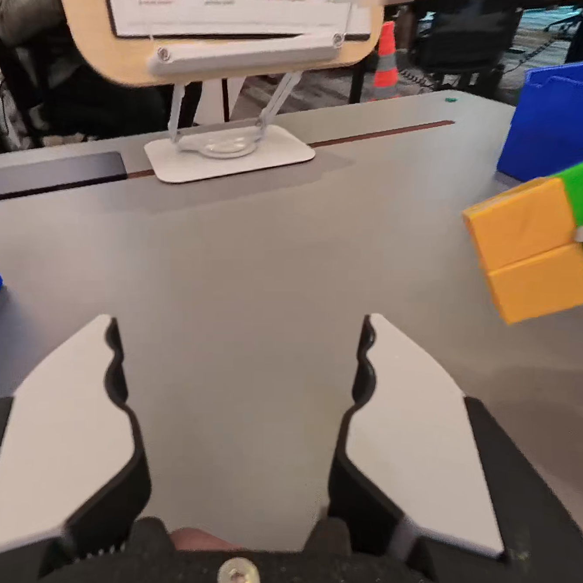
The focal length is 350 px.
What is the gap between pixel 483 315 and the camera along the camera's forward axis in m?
0.29

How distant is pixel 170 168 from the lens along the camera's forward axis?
0.48m

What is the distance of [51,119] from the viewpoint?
4.707ft

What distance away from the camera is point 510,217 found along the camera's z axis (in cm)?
19.9

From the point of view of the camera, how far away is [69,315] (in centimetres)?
26.0

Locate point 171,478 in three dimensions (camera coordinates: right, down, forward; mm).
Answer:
(-65, 101, 171)

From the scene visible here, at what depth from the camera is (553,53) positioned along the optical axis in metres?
4.46

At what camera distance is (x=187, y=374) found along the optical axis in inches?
8.88

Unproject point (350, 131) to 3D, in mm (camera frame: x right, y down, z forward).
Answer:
(86, -250, 623)

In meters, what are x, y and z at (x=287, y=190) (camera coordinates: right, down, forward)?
(-0.011, -0.120, 0.452)

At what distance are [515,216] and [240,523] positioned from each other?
205 millimetres

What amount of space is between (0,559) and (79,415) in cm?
3.0

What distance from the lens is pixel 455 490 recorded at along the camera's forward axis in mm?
65

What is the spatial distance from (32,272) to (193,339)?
0.18 meters

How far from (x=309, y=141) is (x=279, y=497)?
535mm

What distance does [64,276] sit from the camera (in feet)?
0.98
